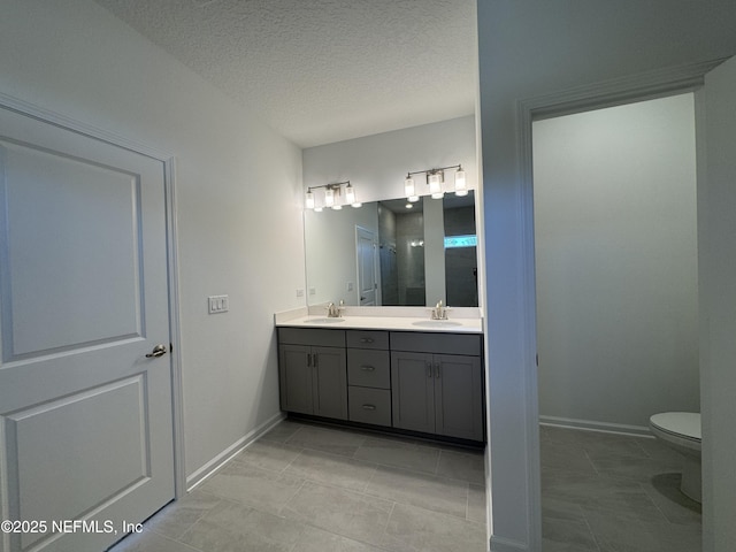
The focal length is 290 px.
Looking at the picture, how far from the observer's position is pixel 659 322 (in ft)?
6.90

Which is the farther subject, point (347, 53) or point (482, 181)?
point (347, 53)

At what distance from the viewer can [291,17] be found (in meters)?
1.46

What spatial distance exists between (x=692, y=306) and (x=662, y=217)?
0.66 m

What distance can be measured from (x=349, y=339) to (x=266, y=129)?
194 cm

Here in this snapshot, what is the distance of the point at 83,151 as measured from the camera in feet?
4.23

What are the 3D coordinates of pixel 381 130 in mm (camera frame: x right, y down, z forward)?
(125, -1376, 2711)

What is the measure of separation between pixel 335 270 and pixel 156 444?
1.93 m

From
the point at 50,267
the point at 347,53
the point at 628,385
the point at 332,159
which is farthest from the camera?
the point at 332,159

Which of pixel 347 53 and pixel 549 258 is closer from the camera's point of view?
pixel 347 53

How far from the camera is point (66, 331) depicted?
1.23 m

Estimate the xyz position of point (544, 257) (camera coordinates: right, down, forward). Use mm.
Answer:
(1451, -156, 2355)

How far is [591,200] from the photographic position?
2.23m

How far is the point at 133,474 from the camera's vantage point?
4.78 feet

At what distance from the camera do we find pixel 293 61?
1752 mm

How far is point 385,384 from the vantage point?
225cm

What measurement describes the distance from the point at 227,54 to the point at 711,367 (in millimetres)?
2736

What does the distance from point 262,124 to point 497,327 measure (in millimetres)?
2411

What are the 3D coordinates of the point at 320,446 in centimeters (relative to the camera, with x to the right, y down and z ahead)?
(-36, 129, 217)

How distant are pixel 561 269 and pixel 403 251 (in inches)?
52.1

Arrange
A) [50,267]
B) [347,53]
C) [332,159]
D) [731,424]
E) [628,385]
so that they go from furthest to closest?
[332,159] → [628,385] → [347,53] → [50,267] → [731,424]

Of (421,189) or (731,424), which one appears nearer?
(731,424)

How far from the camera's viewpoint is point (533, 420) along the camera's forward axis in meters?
1.18
